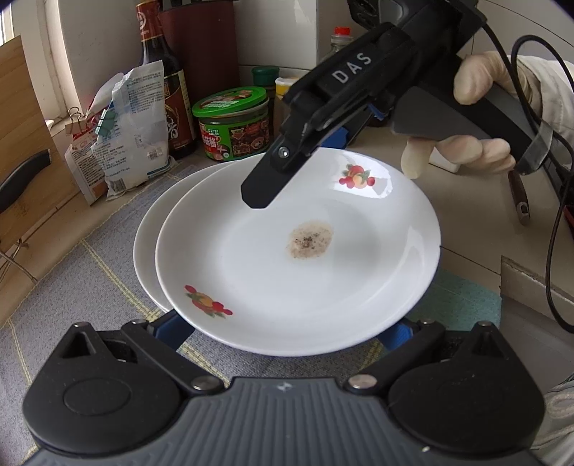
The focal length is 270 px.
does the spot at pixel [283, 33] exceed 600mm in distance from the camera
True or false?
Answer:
false
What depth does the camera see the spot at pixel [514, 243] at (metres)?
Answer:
0.235m
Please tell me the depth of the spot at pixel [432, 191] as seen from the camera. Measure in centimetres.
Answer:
29.8cm
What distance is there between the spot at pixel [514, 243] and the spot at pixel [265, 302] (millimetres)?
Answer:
305mm
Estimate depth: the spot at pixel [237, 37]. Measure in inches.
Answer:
13.6in
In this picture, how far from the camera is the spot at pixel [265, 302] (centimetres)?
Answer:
14.7cm
